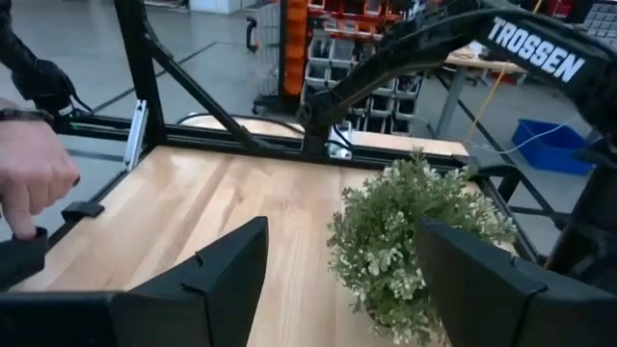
what's the side-to-side gap from the fingers to the bushy potted plant @ x=408, y=193 Right 8.1 cm.
What advance is still needed to bring the fingertips level with the bushy potted plant @ x=408, y=193? 17.4 cm.
